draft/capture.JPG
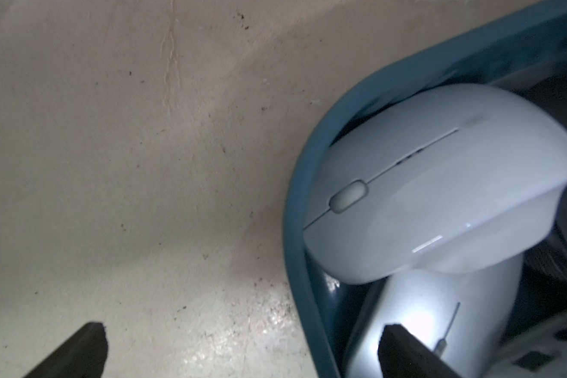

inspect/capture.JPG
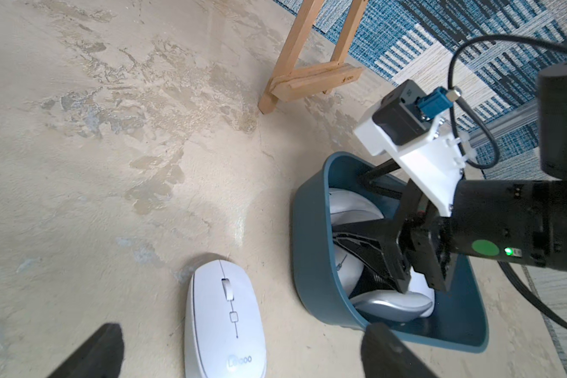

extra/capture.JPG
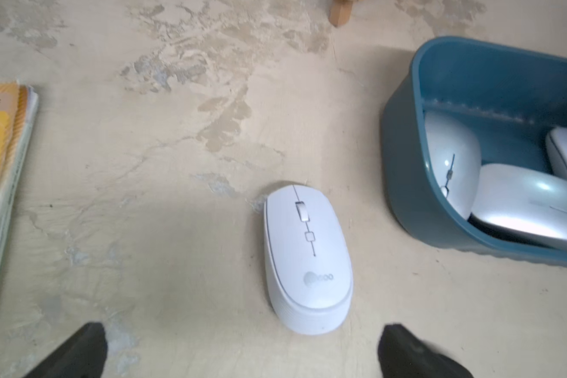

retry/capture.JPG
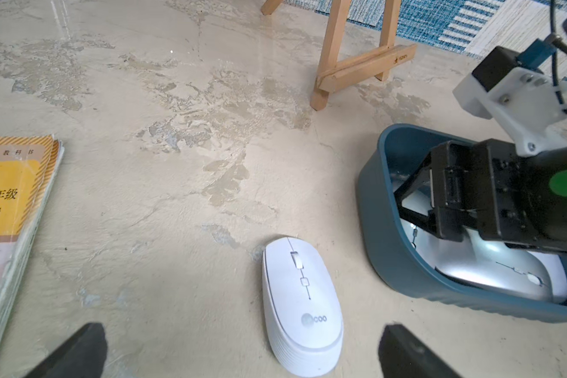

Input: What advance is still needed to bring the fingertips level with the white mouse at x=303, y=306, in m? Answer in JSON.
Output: {"answer_m": 0.085}
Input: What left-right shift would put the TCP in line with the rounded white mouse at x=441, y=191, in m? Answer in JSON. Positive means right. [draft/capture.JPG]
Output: {"right_m": 0.066}
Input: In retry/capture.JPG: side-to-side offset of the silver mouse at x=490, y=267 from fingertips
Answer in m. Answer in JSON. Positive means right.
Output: {"right_m": 0.229}
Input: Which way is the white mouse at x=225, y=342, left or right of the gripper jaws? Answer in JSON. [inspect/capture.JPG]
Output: {"answer": "left"}
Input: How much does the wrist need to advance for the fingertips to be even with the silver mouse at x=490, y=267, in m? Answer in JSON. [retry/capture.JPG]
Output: {"answer_m": 0.141}
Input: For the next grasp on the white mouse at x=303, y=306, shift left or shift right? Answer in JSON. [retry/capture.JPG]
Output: {"answer": "right"}
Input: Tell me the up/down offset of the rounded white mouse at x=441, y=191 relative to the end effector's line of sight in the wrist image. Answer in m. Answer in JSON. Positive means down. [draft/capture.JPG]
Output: {"down_m": -0.039}
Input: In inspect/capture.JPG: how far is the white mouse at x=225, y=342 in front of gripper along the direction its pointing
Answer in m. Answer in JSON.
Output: {"answer_m": 0.063}
